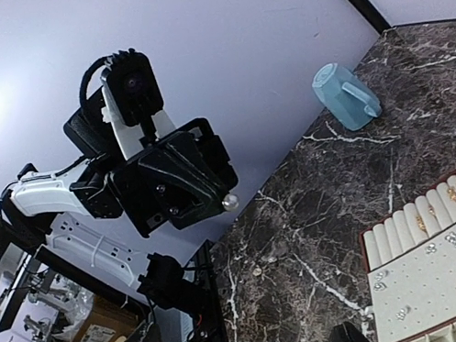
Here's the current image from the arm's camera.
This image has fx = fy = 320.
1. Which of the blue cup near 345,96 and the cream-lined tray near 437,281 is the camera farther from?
The blue cup is farther.
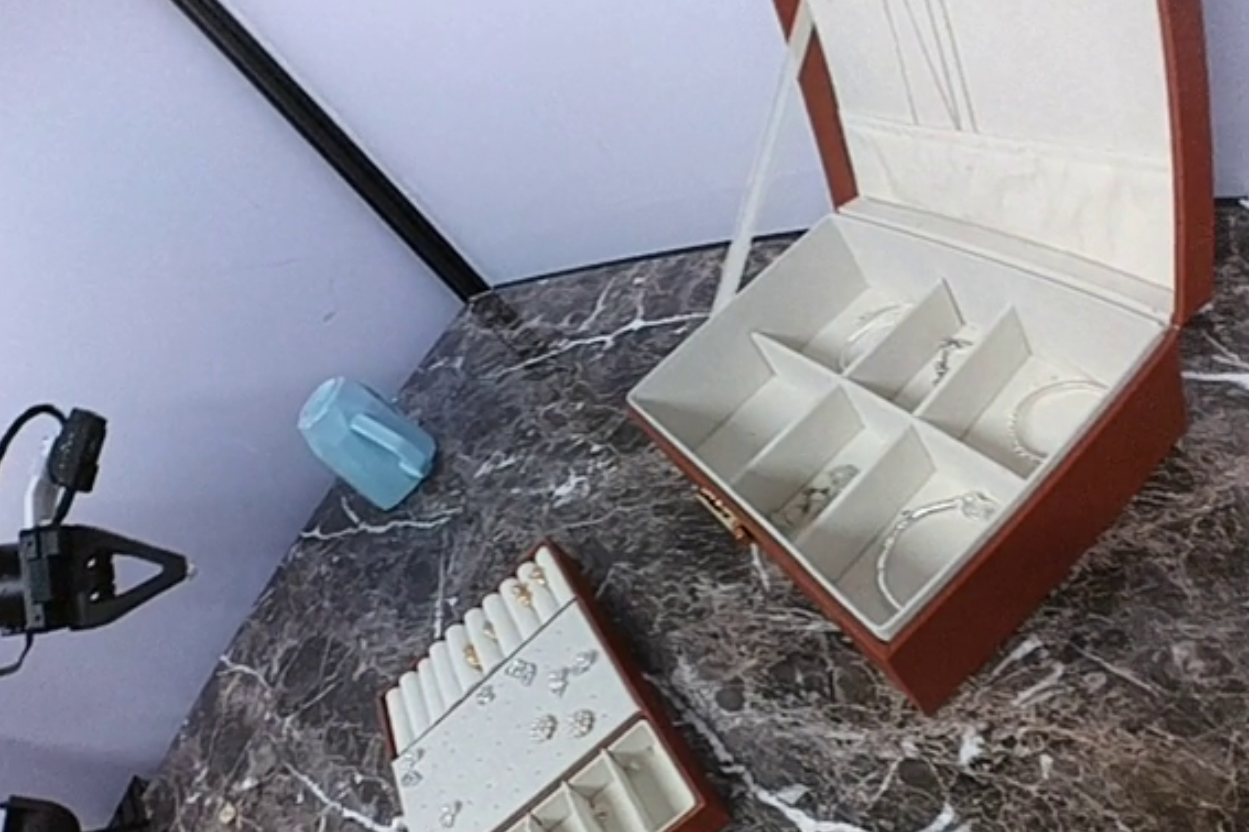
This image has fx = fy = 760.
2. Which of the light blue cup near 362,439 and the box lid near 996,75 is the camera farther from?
The light blue cup is farther.
